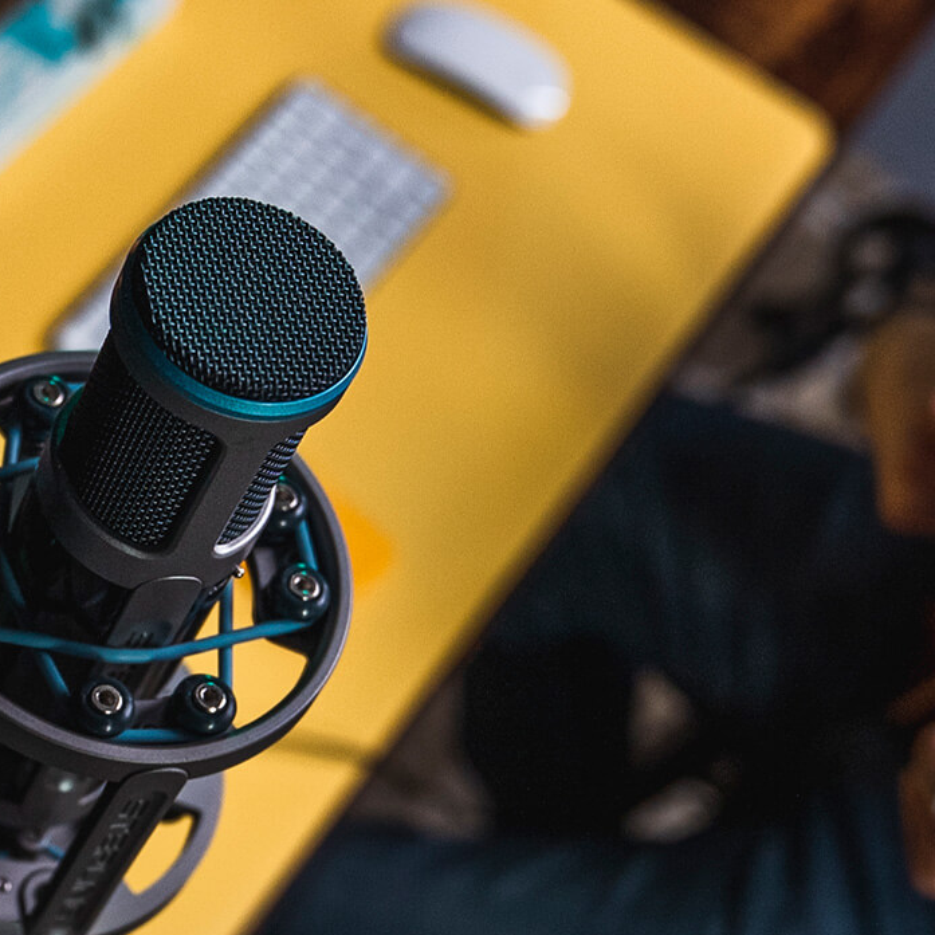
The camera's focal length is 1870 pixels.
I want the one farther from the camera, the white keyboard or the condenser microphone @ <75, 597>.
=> The white keyboard is farther.
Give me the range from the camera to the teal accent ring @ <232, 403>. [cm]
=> 42.0 cm from the camera.
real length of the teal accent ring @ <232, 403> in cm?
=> It's 4.8 cm long.
